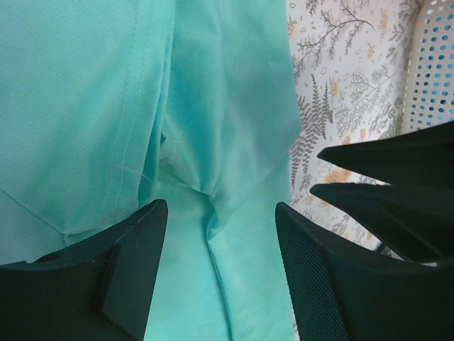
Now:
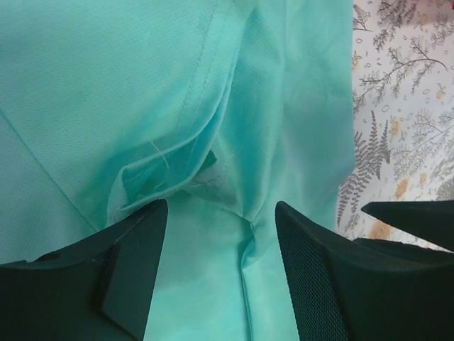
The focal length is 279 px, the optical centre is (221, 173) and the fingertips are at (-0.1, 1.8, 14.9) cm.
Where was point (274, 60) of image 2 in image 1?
[210, 30]
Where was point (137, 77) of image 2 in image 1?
[69, 59]
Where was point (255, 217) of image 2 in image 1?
[213, 190]
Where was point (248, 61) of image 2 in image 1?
[185, 34]
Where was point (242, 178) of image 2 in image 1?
[194, 154]
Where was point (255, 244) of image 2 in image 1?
[217, 215]
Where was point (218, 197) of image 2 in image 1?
[173, 175]
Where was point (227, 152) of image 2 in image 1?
[176, 129]
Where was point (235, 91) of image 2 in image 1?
[176, 66]
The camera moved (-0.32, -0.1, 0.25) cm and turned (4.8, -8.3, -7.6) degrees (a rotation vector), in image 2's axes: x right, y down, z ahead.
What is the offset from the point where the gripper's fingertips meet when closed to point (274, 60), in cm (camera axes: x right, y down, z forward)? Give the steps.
Match in image 1: (210, 30)
Lens distortion: small
Corrected for the turn = (210, 30) rotated by (-4.8, 8.3, 7.6) degrees = (267, 60)
Disparity in x = 267 − 274 = -7 px, too small to triangulate
Depth ≈ 15.0 cm
Right of the camera = (x − centre x) × depth / focal length = (274 − 221) × 15.0 / 279 = 2.8 cm
Down from the camera = (y − centre y) × depth / focal length = (60 − 173) × 15.0 / 279 = -6.1 cm
Offset = (right, down, depth) − fingertips = (2.8, -6.1, 15.0) − (-0.1, 1.8, 14.9) = (2.9, -7.9, 0.1) cm
Between the fingers? no
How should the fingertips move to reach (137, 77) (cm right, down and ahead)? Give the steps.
Match in image 1: (69, 59)
Lens distortion: small
Corrected for the turn = (69, 59) rotated by (-4.8, 8.3, 7.6) degrees = (135, 77)
Disparity in x = 135 − 137 = -2 px, too small to triangulate
Depth ≈ 13.0 cm
Right of the camera = (x − centre x) × depth / focal length = (137 − 221) × 13.0 / 279 = -3.9 cm
Down from the camera = (y − centre y) × depth / focal length = (77 − 173) × 13.0 / 279 = -4.5 cm
Offset = (right, down, depth) − fingertips = (-3.9, -4.5, 13.0) − (-0.1, 1.8, 14.9) = (-3.8, -6.3, -1.9) cm
Between the fingers? no
